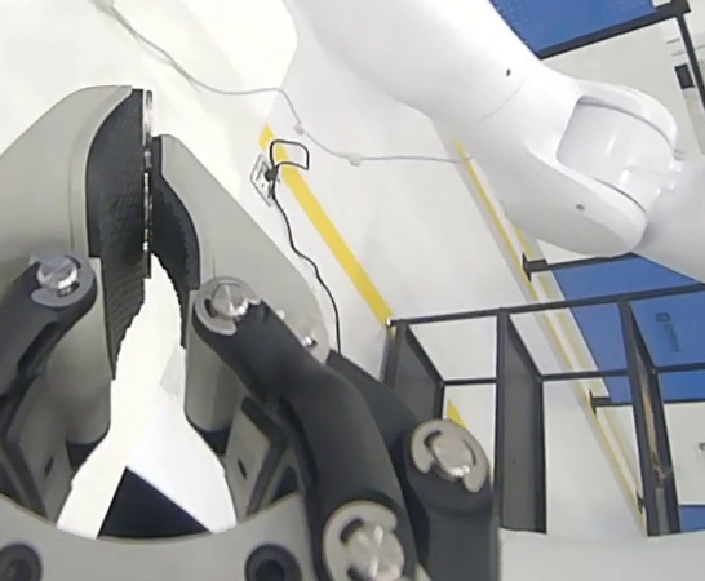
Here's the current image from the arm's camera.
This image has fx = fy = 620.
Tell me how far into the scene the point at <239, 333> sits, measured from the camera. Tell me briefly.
Maybe 0.09 m.
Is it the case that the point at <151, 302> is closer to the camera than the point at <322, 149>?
Yes
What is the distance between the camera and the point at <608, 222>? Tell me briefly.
Maybe 0.52 m.
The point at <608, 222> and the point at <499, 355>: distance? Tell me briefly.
It comes to 1.81 m.
